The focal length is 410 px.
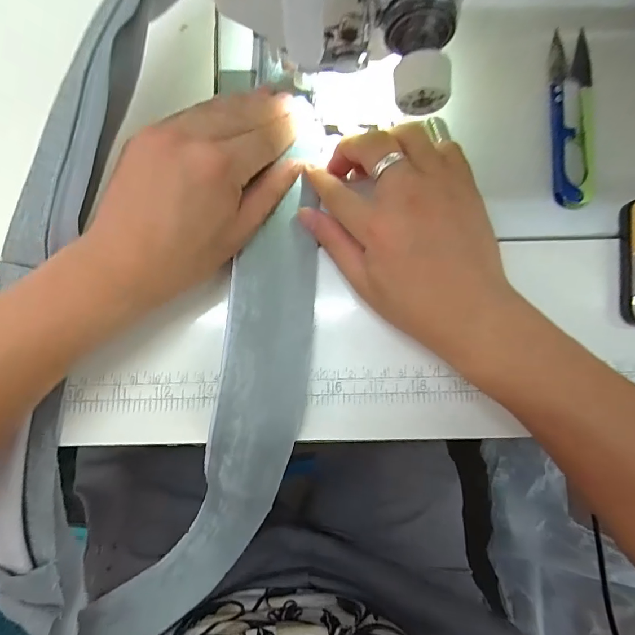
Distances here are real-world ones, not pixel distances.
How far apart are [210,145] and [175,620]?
34.5 cm

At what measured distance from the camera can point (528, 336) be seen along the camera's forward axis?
213 mm

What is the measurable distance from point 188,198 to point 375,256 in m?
0.096

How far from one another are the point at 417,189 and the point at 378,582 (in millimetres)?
350

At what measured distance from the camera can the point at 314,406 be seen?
9.82 inches

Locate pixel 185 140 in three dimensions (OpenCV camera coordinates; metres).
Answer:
(-0.062, -0.083, 0.194)

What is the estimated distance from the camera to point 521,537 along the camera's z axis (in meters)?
0.562

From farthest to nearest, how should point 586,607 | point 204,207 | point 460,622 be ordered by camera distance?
point 586,607, point 460,622, point 204,207

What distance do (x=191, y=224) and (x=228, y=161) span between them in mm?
35

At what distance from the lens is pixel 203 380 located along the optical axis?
0.251m

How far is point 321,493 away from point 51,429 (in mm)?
257

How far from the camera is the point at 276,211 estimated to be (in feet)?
0.843

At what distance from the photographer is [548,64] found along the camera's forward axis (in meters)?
0.268

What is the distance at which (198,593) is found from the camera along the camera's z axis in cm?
33.0

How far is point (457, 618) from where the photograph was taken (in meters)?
0.355

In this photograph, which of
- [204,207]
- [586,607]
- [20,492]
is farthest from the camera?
[586,607]

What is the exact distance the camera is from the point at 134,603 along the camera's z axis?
329 millimetres

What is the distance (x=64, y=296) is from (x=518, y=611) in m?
0.647

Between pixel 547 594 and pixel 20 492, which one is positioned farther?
pixel 547 594

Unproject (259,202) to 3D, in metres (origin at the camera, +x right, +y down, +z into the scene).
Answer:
(-0.033, -0.066, 0.236)

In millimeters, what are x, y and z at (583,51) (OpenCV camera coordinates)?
(173, -173, 267)

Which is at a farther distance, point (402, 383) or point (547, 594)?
point (547, 594)

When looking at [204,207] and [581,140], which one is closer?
[204,207]
